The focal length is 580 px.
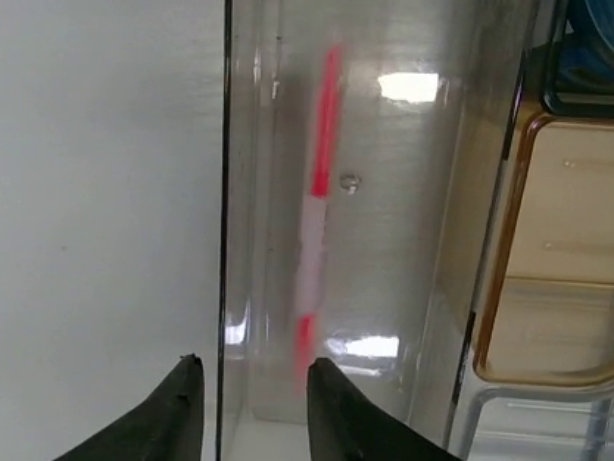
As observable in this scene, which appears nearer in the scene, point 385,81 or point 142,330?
point 385,81

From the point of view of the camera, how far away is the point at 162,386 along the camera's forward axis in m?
0.114

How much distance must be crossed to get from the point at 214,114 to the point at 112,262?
75 mm

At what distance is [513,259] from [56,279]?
0.617 ft

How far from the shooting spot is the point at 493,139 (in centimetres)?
17.1

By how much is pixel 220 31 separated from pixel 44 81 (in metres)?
0.069

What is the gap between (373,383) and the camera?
252 millimetres

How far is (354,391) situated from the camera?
0.114 metres

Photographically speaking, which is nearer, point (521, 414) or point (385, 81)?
point (385, 81)

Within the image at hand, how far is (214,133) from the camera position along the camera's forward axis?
0.726ft

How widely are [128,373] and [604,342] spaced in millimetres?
204

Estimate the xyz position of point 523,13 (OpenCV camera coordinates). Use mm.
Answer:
(55, -55, 157)

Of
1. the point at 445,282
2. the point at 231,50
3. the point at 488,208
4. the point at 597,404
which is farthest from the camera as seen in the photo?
the point at 597,404

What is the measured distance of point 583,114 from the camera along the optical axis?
15.0cm

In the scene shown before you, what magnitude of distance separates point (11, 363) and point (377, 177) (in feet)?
0.600

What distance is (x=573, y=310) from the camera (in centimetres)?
23.9

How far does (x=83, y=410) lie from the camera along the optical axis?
0.850 ft

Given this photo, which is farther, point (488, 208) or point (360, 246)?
point (360, 246)

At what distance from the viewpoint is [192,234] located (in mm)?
233

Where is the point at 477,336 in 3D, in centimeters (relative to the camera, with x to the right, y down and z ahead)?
(5.1, 3.2, 17.3)

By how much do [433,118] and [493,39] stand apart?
38 mm

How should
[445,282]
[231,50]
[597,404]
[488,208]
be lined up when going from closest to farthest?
[488,208] → [231,50] → [445,282] → [597,404]

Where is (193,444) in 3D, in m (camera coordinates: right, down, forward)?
(-0.024, 0.045, 0.117)
